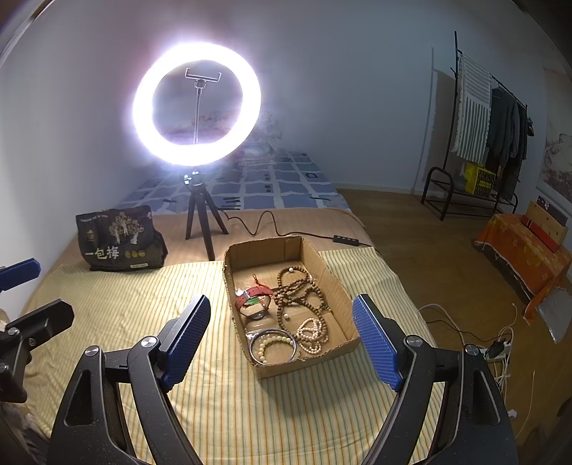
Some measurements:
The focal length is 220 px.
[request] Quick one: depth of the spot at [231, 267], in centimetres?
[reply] 44.7 cm
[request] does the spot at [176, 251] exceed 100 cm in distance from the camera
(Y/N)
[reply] N
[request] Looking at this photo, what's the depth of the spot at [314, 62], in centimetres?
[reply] 124.9 cm
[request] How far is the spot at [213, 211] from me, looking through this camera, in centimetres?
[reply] 52.8 cm
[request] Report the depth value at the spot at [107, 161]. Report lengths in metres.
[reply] 0.688 m
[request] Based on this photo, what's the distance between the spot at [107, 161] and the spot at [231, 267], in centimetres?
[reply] 79.6 cm
